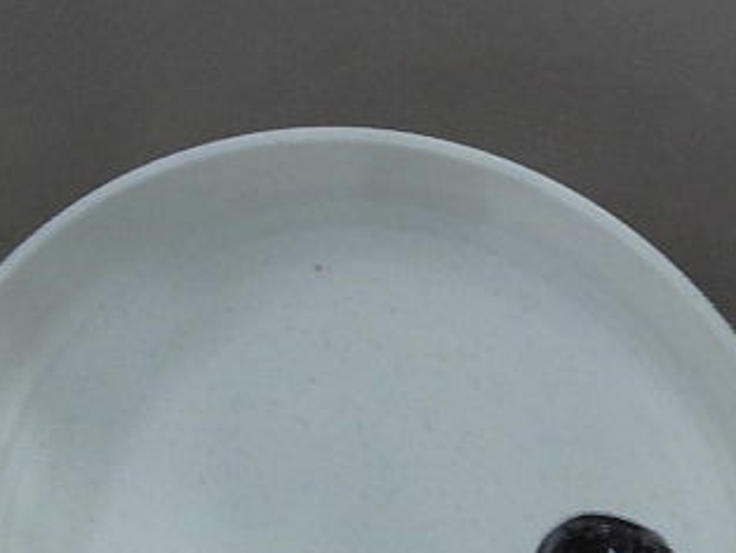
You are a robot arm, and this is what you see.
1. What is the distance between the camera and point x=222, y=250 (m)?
Seen from the camera, point x=222, y=250 lies at a depth of 0.243 m.
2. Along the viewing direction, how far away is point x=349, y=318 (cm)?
From where the picture was taken, point x=349, y=318 is about 24.2 cm away.
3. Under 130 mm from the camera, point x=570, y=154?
No.
